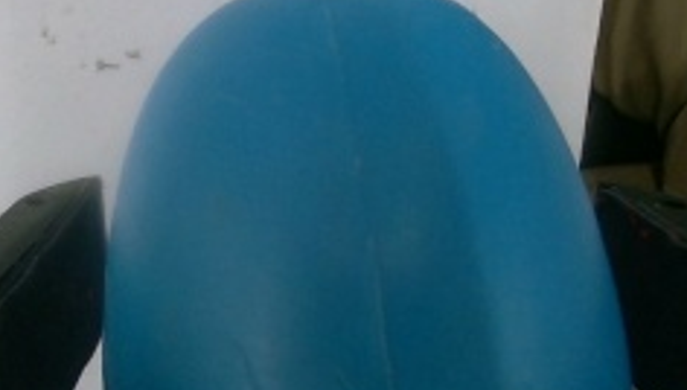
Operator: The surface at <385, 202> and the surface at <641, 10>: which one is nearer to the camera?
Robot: the surface at <385, 202>
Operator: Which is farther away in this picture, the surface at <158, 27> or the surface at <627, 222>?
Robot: My answer is the surface at <158, 27>.
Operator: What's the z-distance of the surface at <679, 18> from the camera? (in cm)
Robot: It's about 32.7 cm away.
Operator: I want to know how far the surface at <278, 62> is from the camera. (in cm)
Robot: The camera is 8.0 cm from the surface at <278, 62>.
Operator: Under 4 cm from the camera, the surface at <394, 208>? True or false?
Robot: false
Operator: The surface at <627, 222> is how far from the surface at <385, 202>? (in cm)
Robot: ~4.2 cm
